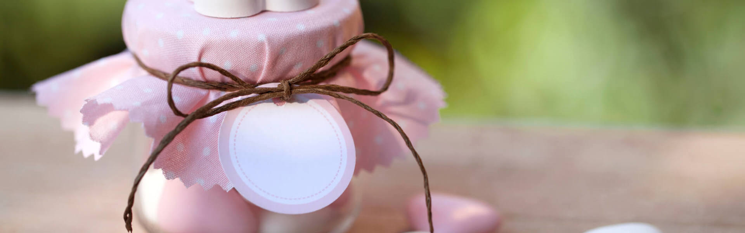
Prompt: will need to grip the round white tag, how wide is it
In cm, please. No need to be exact.
Response: 3

Prompt: Camera-to-round white tag range, in cm? No need to be exact.
Response: 19

